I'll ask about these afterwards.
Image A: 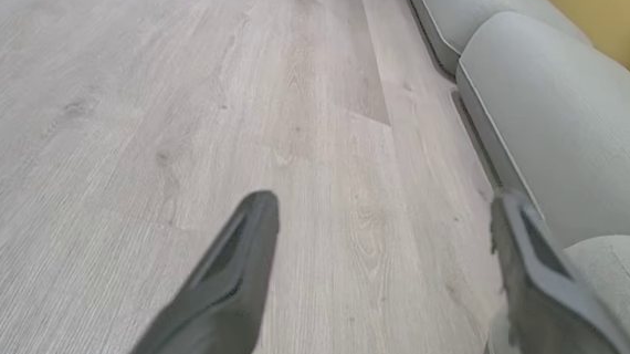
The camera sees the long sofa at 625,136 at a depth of 1.01 metres.
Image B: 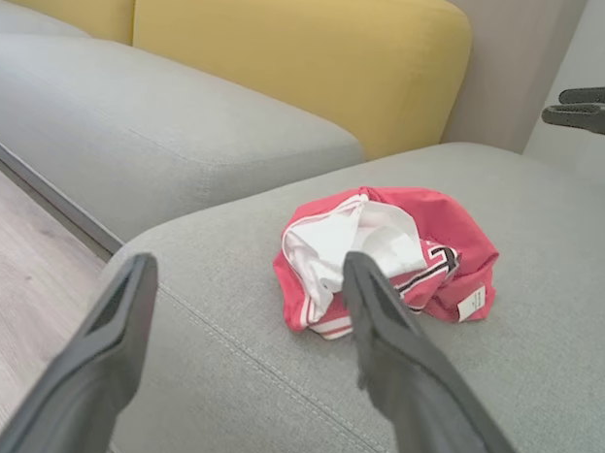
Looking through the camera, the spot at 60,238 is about 1.08 metres away.
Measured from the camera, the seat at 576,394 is 0.43 metres away.
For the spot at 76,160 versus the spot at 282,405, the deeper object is the spot at 76,160.
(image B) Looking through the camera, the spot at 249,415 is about 0.40 metres away.
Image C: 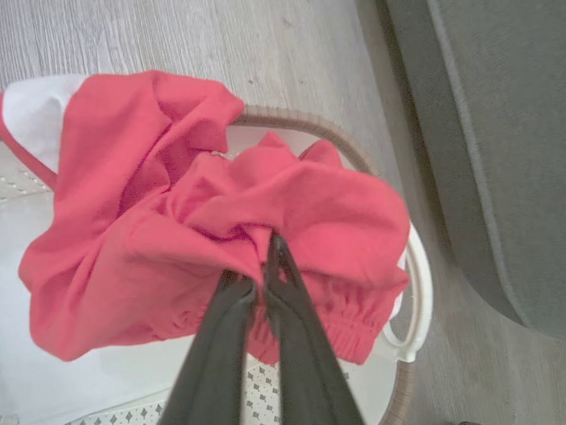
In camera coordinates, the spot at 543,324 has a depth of 0.31 metres.
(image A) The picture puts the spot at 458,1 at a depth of 1.94 metres.
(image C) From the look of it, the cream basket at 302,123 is 0.19 metres from the camera.
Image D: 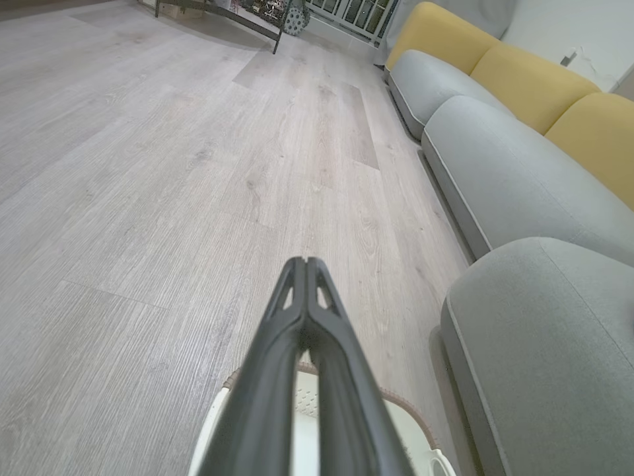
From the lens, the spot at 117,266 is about 0.60 metres away.
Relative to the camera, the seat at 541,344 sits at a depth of 0.50 metres.
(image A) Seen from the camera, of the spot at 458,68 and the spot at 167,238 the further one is the spot at 458,68.
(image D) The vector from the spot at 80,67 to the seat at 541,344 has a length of 1.49 metres.
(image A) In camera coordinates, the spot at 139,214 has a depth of 0.86 metres.
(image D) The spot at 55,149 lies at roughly 0.74 metres from the camera.
